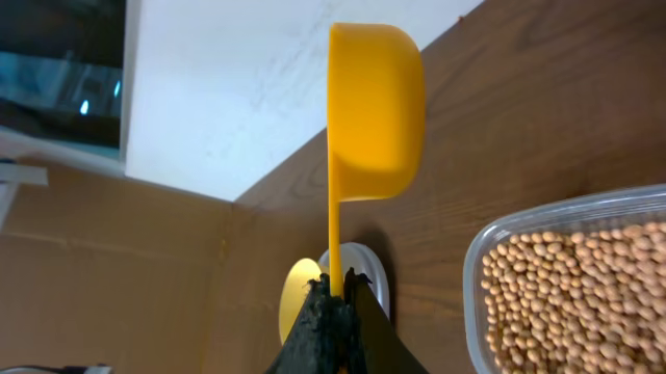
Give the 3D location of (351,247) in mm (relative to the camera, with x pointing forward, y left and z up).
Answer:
(436, -28, -81)

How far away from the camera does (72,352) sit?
0.876m

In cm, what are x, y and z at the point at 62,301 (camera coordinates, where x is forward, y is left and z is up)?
(89.1, 71.2, -31.1)

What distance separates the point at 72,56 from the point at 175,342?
0.801 m

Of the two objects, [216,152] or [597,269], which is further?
[216,152]

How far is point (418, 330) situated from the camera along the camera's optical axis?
13.76 inches

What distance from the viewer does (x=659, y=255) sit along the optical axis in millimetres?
173

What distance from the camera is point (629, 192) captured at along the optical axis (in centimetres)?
16.8

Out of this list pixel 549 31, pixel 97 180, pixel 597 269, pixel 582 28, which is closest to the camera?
pixel 597 269

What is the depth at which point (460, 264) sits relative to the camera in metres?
0.328

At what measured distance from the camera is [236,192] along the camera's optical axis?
1.103 m

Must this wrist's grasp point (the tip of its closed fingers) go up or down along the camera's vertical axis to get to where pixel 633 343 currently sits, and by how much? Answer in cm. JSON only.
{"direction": "down", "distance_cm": 4.7}

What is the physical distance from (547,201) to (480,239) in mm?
88

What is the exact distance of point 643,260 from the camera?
17.7 centimetres

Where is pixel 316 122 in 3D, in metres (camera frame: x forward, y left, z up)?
(0.664, 0.025, 0.124)

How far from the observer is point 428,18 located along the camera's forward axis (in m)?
0.422

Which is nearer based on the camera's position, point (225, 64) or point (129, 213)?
point (225, 64)

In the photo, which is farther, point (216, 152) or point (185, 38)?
point (216, 152)

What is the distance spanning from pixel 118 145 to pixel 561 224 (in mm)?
1091

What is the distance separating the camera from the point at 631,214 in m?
0.174

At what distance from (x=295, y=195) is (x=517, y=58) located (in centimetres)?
49.5

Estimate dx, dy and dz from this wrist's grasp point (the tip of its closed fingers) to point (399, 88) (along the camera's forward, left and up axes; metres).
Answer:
(0.009, -0.022, 0.065)

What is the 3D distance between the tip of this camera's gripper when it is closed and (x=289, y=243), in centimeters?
60.0

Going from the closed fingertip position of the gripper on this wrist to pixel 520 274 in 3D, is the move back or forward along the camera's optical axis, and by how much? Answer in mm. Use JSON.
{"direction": "forward", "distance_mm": 127}

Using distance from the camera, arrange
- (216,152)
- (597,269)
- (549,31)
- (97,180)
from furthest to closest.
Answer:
(97,180)
(216,152)
(549,31)
(597,269)

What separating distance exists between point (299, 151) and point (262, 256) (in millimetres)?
264

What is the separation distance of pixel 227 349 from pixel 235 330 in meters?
0.063
